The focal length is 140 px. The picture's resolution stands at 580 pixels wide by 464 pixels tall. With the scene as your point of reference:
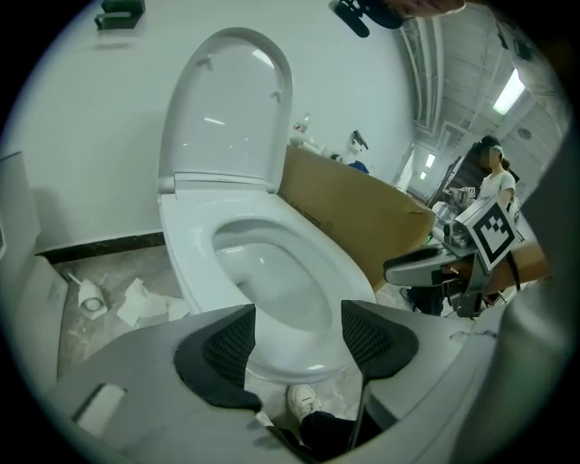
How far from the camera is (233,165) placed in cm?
38.4

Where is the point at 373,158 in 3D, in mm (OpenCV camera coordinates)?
(1096, -994, 1551)

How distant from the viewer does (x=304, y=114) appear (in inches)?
22.79

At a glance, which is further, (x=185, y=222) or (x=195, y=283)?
(x=185, y=222)

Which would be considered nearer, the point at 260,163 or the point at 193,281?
the point at 193,281

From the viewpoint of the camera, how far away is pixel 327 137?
0.883m

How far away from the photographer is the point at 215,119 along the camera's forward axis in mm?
278

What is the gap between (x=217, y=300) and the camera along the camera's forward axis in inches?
5.80

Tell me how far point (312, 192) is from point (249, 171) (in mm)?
224

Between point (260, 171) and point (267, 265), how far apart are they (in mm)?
335

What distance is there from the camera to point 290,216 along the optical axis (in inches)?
16.05

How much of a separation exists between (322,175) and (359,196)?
13.7cm

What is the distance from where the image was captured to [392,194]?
11.16 inches

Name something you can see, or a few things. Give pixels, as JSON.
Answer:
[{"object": "lid", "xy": [227, 109]}]

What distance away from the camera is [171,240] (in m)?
0.179

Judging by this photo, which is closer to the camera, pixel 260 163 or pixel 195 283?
pixel 195 283

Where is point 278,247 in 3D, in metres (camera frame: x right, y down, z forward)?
(-0.046, 0.055, 0.459)

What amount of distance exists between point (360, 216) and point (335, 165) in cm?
16.9
